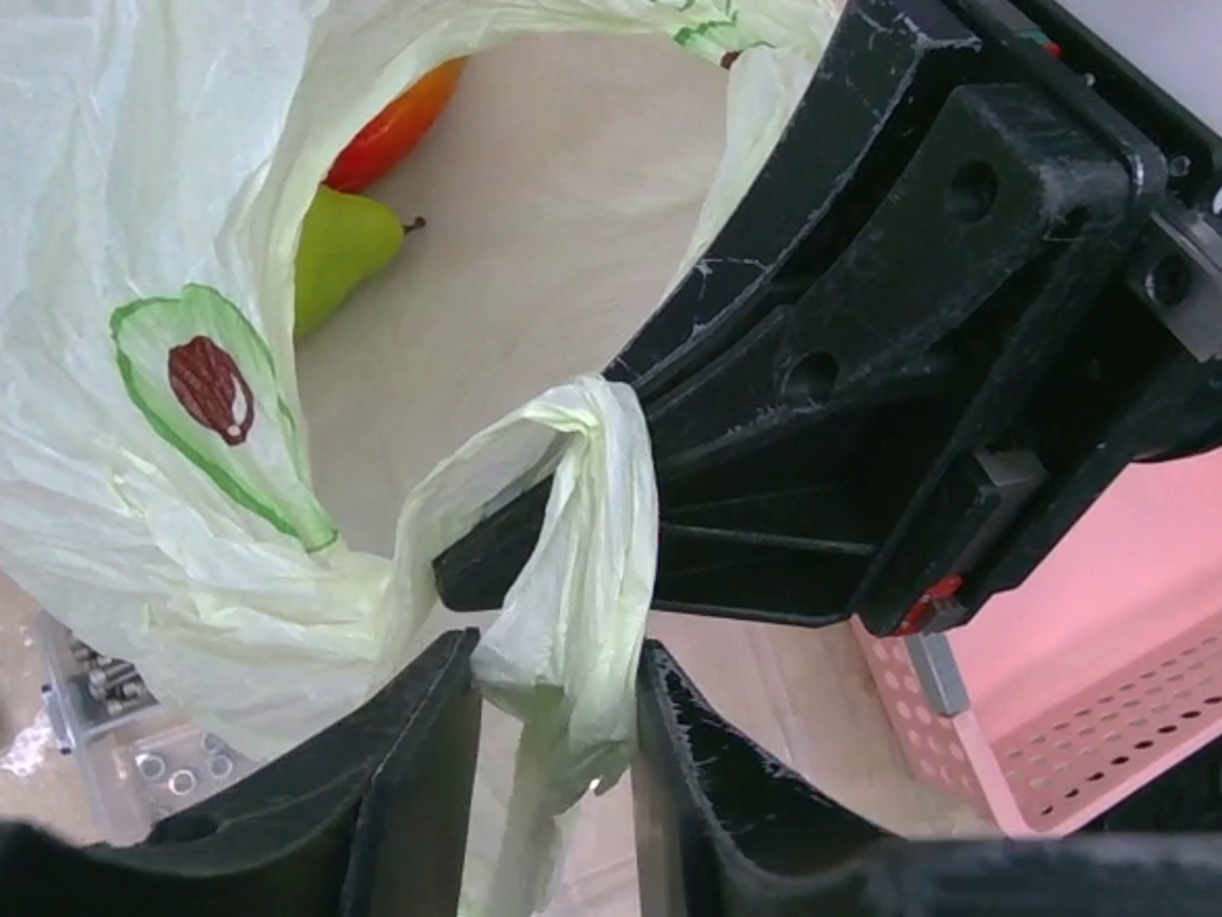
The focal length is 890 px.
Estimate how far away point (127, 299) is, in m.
0.167
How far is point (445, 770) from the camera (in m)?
0.106
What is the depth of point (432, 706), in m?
0.107
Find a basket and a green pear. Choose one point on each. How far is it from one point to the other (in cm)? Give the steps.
Basket: at (1183, 610), depth ≈ 48.4 cm
Green pear: at (351, 233), depth ≈ 34.5 cm
Offset in the image plane ≈ 44.7 cm
Depth offset = 48.4 − 34.5 = 13.9 cm
Straight-line distance = √(offset in the image plane² + depth offset²) = √(44.7² + 13.9²) = 46.8 cm
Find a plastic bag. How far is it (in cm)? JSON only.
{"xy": [21, 268], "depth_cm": 17.0}
